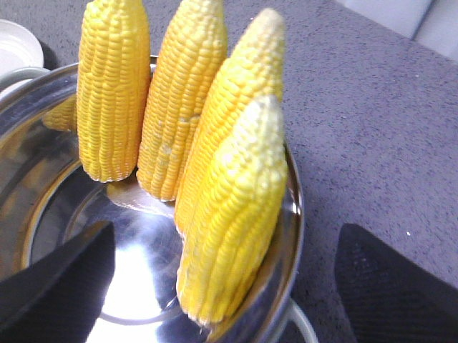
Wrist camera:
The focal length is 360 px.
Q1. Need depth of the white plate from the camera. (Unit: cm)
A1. 44.3

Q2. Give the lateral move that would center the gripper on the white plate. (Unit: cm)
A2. left: 25.2

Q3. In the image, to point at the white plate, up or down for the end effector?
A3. up

